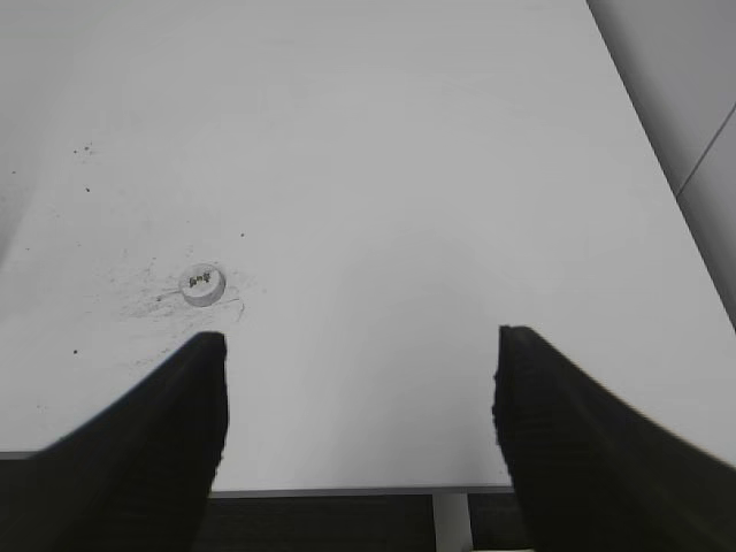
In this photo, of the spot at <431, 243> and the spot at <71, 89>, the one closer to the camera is the spot at <431, 243>.
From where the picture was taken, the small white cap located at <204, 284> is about 0.402 m away.
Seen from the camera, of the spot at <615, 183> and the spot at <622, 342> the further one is the spot at <615, 183>.
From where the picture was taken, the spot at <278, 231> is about 0.443 m away.
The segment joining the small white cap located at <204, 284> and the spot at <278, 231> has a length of 0.073 m.
